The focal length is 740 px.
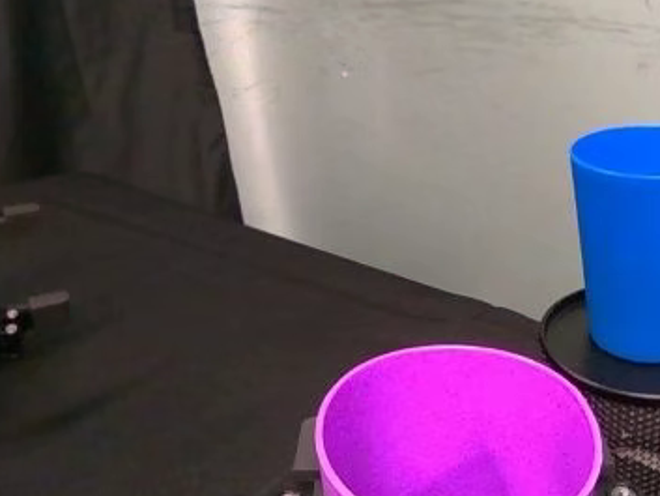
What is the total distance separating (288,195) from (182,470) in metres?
0.734

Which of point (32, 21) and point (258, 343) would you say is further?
point (32, 21)

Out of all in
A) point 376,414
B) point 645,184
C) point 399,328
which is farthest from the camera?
point 399,328

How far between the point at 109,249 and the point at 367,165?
402 mm

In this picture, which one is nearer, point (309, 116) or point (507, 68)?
point (507, 68)

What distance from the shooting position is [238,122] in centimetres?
109.2

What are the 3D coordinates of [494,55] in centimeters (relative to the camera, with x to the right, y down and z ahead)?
(17.7, -20.8, 76.9)

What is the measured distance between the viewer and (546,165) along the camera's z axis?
77.9 cm

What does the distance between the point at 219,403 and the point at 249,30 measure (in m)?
0.696

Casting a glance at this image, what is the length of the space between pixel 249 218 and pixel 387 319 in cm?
66.4

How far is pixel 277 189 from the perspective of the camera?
1124mm

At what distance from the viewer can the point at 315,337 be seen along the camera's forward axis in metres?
0.508

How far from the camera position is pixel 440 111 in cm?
85.1

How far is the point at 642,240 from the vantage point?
255 millimetres

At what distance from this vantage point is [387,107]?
90.7 centimetres

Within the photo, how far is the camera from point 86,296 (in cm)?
59.8

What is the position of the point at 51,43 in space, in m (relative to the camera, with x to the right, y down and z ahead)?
(-0.325, -0.240, 0.879)

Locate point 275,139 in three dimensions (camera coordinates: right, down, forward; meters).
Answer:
(-0.077, -0.160, 1.080)

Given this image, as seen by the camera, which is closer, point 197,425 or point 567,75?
point 197,425

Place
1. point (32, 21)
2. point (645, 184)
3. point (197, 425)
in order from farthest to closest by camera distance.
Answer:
point (32, 21)
point (197, 425)
point (645, 184)

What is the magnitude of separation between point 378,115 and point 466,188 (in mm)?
150

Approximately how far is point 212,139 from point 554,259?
48.4 cm

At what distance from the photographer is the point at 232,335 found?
0.523 metres
